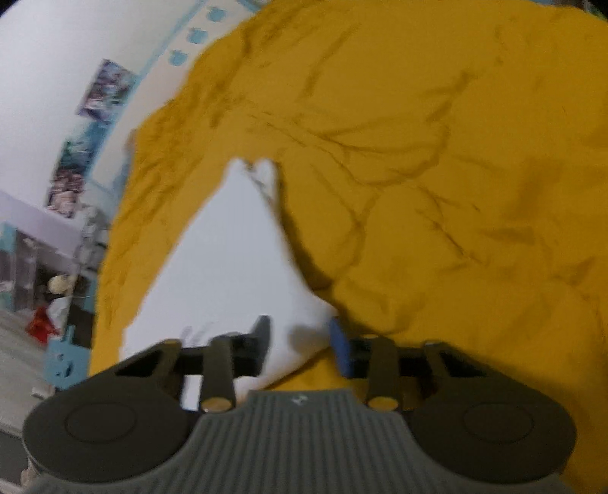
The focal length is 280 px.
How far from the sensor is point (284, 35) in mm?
692

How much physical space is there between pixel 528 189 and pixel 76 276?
7.907 ft

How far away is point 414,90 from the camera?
20.2cm

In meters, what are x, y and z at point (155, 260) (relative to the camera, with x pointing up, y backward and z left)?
(-0.008, -0.606, 0.333)

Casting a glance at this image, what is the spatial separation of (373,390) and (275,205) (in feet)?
0.73

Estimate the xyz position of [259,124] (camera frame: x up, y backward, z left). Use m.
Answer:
(0.225, -0.446, 0.067)

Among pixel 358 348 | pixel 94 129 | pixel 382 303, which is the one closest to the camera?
pixel 358 348

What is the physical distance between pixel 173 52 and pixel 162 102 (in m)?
0.32

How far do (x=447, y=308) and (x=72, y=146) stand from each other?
221.7 centimetres

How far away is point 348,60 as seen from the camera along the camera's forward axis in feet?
1.05

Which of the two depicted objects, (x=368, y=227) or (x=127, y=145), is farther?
(x=127, y=145)

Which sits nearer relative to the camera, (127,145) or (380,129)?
(380,129)

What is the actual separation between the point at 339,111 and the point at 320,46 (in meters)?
0.28

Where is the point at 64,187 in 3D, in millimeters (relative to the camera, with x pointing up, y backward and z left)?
(531, -1572, 1779)

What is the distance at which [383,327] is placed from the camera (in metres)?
0.15

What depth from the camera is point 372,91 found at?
0.25 meters

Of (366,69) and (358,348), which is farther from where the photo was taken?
(366,69)

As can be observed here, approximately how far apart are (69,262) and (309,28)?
7.621 ft

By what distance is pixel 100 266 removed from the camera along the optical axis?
1735mm

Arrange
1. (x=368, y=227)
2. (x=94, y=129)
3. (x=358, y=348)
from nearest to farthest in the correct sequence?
1. (x=358, y=348)
2. (x=368, y=227)
3. (x=94, y=129)

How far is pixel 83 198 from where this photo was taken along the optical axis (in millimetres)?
1688

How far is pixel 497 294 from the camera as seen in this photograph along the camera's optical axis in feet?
0.35

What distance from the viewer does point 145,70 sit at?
3.988 feet
